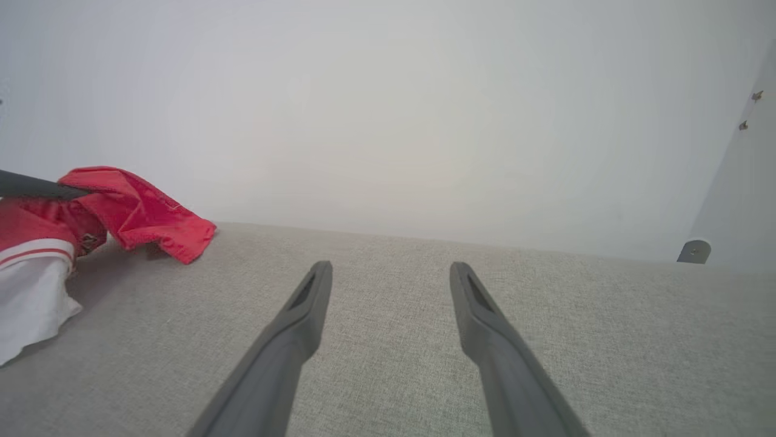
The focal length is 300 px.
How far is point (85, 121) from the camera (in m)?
0.628
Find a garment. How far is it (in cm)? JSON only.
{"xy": [140, 212], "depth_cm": 33.7}
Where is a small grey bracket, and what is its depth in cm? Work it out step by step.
Pixel: (695, 249)
Endpoints: (681, 250), (711, 253)
Apparent size = √((711 − 681)² + (253 − 250)²) = 30 px
True size ≈ 4.0 cm
Depth = focal length × true size ÷ apparent size = 300 × 4.0 ÷ 30 = 40.0 cm
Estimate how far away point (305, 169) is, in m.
0.544
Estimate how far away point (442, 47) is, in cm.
38.9
